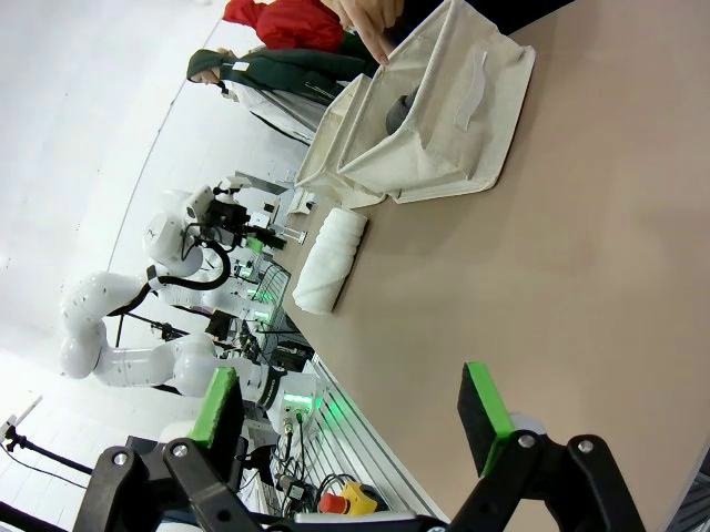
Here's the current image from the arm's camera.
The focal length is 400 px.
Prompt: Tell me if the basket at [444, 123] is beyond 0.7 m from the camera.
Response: nope

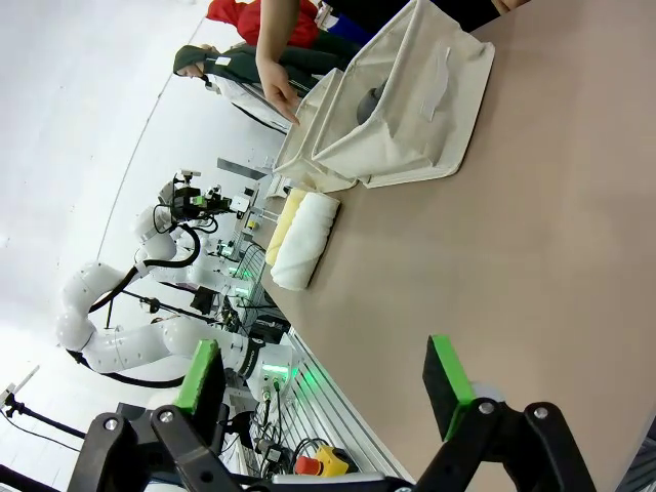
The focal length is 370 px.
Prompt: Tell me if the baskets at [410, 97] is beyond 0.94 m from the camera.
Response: nope

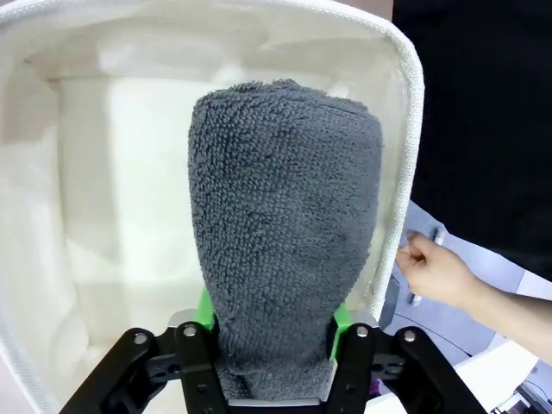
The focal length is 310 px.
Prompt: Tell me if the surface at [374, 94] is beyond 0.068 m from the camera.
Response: yep

